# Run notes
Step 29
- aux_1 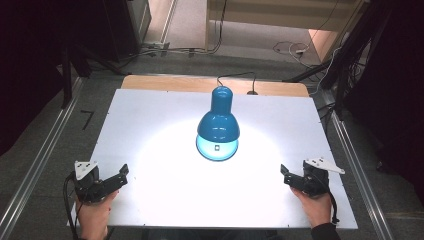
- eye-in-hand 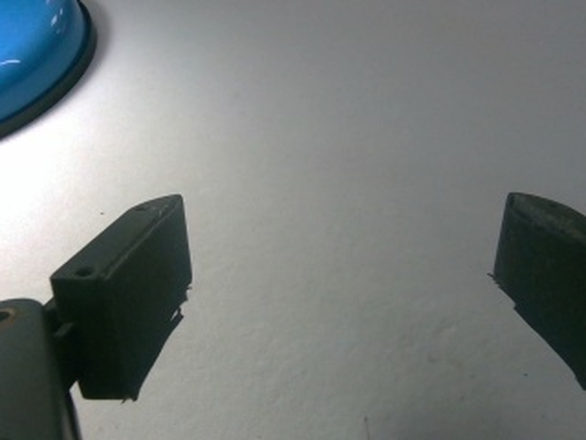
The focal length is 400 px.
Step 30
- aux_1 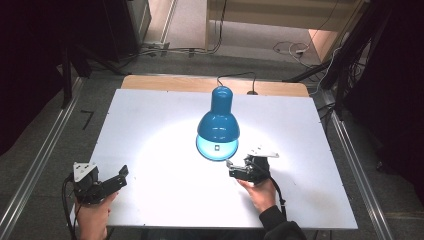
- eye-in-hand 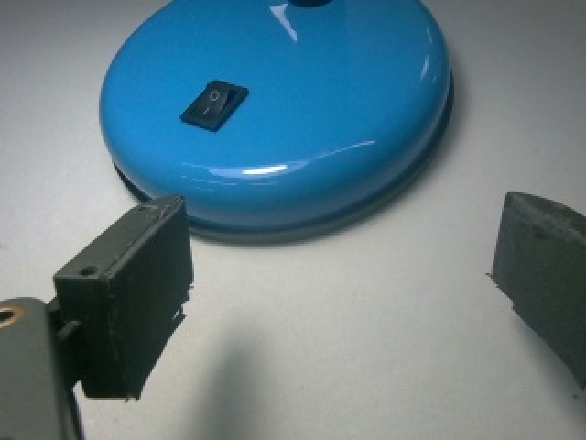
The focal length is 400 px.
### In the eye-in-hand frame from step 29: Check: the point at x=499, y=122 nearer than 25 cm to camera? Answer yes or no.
yes

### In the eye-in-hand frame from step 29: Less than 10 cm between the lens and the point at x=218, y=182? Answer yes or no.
no

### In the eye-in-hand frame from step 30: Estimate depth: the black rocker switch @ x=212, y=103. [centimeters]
14

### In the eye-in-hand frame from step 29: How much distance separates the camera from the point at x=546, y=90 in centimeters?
18

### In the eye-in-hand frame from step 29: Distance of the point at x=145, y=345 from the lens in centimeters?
8

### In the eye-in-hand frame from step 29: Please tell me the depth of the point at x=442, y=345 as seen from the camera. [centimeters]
13

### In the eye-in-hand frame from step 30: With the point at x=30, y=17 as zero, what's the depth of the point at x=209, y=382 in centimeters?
-13

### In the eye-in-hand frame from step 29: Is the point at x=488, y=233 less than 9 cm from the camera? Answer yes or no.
no

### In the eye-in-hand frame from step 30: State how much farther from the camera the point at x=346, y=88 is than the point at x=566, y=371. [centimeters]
3

